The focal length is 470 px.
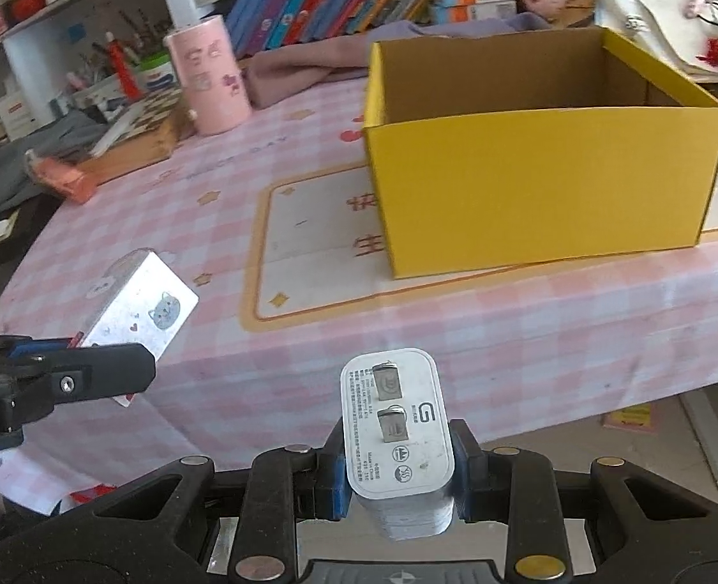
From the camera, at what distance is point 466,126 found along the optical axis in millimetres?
251

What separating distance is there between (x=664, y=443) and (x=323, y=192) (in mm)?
940

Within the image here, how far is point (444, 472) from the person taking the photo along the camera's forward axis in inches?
3.95

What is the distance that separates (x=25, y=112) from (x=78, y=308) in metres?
0.75

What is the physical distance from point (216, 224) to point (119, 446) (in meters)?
0.23

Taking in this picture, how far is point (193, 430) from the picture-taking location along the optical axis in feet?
1.24

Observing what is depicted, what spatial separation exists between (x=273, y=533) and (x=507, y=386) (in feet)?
1.02

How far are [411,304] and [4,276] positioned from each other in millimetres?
698

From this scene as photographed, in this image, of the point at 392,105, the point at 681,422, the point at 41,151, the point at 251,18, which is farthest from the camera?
the point at 681,422

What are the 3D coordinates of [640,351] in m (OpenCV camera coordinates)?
(0.223, 0.045, 0.330)

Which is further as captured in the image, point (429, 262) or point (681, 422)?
point (681, 422)

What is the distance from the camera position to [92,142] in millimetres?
673

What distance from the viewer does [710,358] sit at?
0.34 m

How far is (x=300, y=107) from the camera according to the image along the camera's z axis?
2.082 ft

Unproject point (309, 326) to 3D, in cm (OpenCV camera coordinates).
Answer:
(-3.4, 2.3, 32.1)

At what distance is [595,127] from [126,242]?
17.62 inches

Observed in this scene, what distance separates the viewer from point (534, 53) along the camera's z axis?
400mm

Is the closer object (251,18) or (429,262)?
(429,262)

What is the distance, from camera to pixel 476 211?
29.0 centimetres

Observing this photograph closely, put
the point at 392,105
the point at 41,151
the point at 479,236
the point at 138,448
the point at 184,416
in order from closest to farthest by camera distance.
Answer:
the point at 479,236, the point at 184,416, the point at 138,448, the point at 392,105, the point at 41,151

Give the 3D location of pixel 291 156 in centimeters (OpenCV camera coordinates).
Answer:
(-7.7, -15.2, 52.0)

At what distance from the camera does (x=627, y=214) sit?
0.28 metres

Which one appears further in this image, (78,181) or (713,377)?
(78,181)
